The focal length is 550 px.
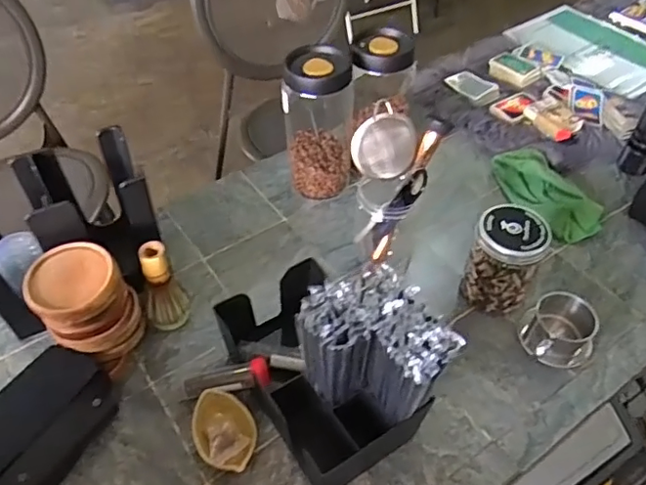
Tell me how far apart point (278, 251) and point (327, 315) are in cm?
36.0

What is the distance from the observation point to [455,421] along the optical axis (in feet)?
2.22

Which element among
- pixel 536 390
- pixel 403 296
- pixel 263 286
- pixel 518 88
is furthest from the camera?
pixel 518 88

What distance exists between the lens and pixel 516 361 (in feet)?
2.40

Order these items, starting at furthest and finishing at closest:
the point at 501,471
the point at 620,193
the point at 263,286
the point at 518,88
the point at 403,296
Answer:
the point at 518,88, the point at 620,193, the point at 263,286, the point at 501,471, the point at 403,296

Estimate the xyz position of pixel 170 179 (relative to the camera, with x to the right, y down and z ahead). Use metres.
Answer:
(-0.671, -0.277, 2.404)

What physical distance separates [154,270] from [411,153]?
37.7cm

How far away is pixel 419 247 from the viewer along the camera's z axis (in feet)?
3.10

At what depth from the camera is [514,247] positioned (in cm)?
69.2

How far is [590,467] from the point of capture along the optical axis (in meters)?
0.96

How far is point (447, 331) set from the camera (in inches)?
19.83

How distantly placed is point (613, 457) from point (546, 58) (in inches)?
31.00

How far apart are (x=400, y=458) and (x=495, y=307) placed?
0.25m

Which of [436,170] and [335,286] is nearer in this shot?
[335,286]

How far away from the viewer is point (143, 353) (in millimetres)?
741

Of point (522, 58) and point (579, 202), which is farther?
point (522, 58)

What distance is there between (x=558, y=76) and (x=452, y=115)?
234mm

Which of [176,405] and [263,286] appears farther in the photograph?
[263,286]

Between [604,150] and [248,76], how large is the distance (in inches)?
34.31

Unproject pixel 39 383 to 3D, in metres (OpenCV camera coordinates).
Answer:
(-0.365, 0.182, 0.698)

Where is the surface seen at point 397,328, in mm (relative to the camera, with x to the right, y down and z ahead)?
(67, 78, 503)

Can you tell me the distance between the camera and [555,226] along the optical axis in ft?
2.90

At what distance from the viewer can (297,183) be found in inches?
36.01
